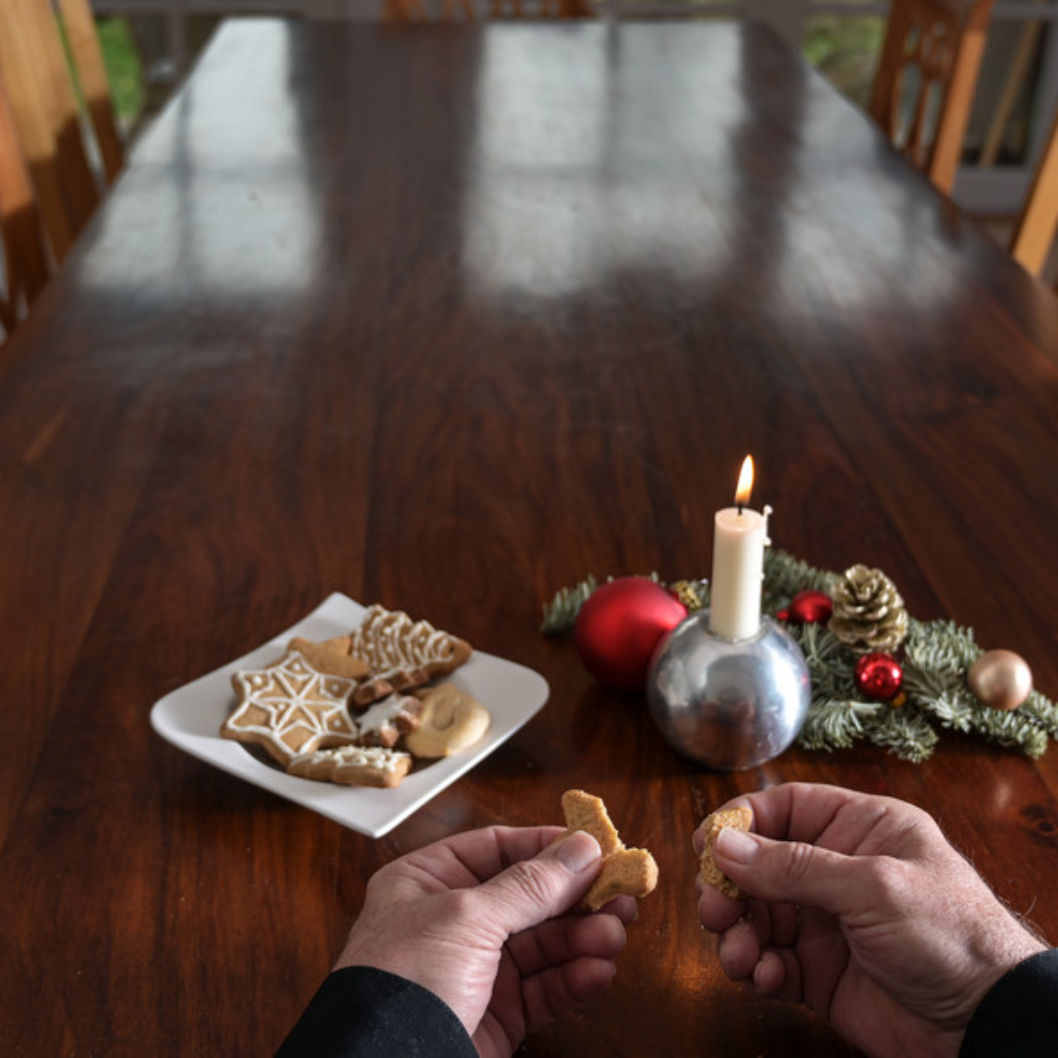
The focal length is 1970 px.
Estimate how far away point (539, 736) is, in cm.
94.5
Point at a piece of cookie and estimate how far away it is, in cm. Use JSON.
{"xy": [290, 708], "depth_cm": 92.6}
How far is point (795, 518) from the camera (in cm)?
113.1
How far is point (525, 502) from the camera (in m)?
1.15
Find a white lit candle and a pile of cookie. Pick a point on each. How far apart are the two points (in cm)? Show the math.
White lit candle: pixel (736, 566), depth ~ 86.5 cm
Pile of cookie: pixel (358, 702), depth ~ 93.8 cm
Gap across the image ~ 18.5 cm
Depth gap = 93.8 - 86.5 = 7.3 cm
Straight-line distance = sqrt(gap across the image**2 + depth gap**2) = sqrt(18.5**2 + 7.3**2) = 19.9 cm
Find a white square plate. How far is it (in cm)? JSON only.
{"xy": [328, 799], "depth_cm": 88.0}
